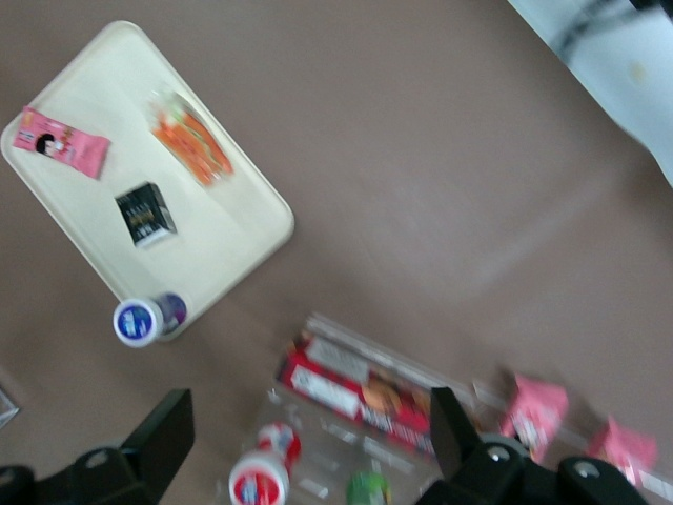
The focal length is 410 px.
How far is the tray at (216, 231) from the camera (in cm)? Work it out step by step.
Actual size ≈ 38.9 cm
Edges: (56, 76), (232, 286)
Apparent size = √((232 − 56)² + (286 − 76)²) = 274 px
Distance from the camera = focal length × actual size / apparent size = 410 × 38.9 / 274 = 58.2 cm
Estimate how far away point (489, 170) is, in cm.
51.6
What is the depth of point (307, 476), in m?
0.542
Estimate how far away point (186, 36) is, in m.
0.549
